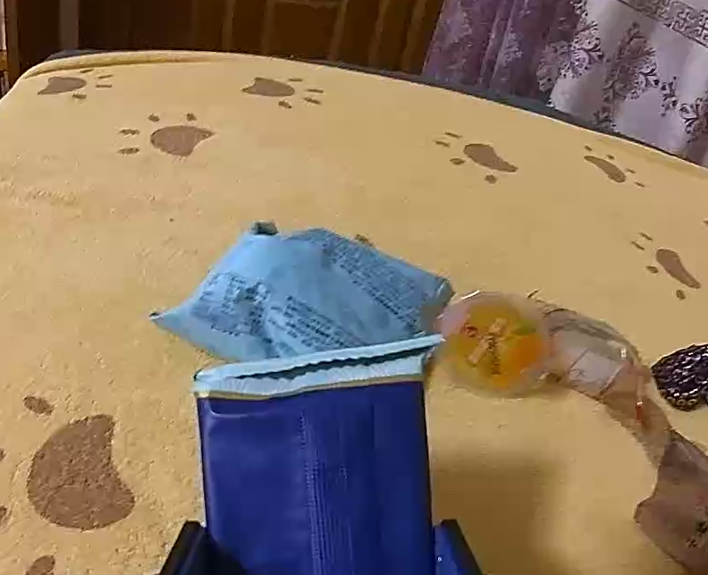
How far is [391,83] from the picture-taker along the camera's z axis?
490mm

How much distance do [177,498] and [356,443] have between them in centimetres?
8.7

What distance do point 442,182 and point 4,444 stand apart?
29.8 cm

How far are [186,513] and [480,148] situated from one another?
1.162 ft

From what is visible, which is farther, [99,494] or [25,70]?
[25,70]

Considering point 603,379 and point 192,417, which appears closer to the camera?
point 192,417

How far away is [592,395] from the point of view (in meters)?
0.241

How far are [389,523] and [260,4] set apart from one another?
1.265 meters

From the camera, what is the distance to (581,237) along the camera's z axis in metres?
0.357

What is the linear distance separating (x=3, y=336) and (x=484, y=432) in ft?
0.669

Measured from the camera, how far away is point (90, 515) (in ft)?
0.495

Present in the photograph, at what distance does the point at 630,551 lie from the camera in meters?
0.183

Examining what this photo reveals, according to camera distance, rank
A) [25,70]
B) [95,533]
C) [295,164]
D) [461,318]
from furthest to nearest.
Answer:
[25,70] → [295,164] → [461,318] → [95,533]

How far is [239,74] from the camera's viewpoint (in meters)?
0.440

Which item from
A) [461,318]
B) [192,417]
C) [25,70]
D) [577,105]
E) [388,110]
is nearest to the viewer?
[192,417]

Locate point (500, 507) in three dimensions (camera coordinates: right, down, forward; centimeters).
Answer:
(5.6, 8.0, 18.7)

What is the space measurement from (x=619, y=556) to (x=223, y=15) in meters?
1.270

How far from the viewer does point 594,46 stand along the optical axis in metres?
0.707

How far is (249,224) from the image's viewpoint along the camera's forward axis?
0.281m

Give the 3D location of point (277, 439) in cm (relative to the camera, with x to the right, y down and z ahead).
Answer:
(-1.6, 3.1, 10.9)

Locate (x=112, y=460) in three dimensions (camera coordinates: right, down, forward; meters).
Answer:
(-0.083, 0.057, 0.168)

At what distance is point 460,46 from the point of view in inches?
38.35

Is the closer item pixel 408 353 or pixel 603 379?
pixel 408 353
